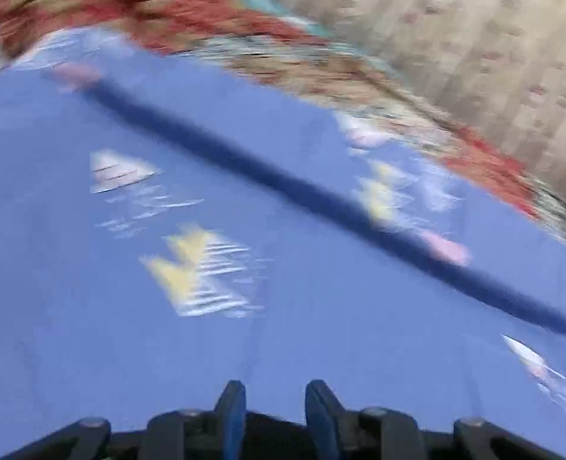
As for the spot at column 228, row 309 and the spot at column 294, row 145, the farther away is the spot at column 294, row 145.
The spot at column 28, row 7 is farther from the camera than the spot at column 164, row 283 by 21.2 centimetres.
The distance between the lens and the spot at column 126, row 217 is 39.6 centimetres.
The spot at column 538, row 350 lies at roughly 57.3 centimetres from the camera.
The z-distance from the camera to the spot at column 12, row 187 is 35.5 centimetres.
